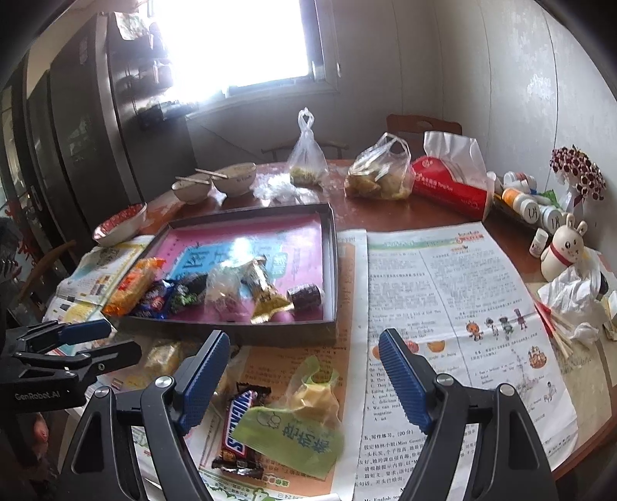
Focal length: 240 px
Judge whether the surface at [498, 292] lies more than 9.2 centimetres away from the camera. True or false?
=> true
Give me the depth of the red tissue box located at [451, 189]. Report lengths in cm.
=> 37.2 centimetres, roughly.
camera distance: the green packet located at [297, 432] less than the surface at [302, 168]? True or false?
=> true
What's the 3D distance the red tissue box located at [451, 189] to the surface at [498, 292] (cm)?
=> It's about 23.5 centimetres.
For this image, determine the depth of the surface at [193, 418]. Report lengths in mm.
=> 65 millimetres or so.
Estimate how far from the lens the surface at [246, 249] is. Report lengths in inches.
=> Its depth is about 13.4 inches.
